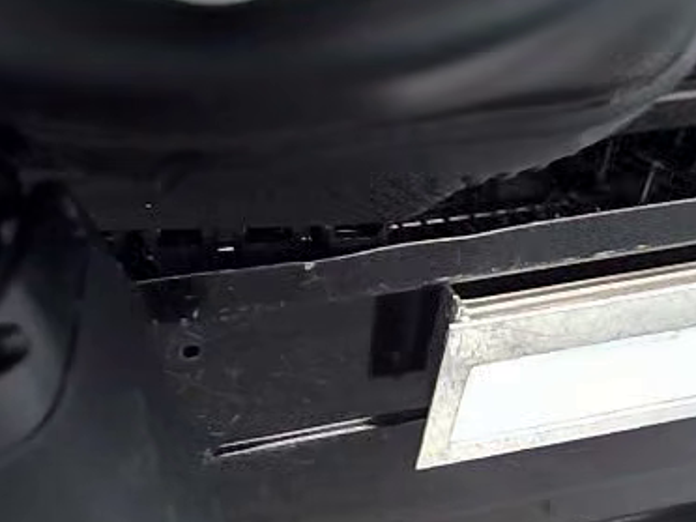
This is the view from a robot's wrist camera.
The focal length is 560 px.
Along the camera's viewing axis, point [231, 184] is 75 mm out.
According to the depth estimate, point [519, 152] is 79 mm from the camera.
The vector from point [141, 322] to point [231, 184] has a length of 22 mm.
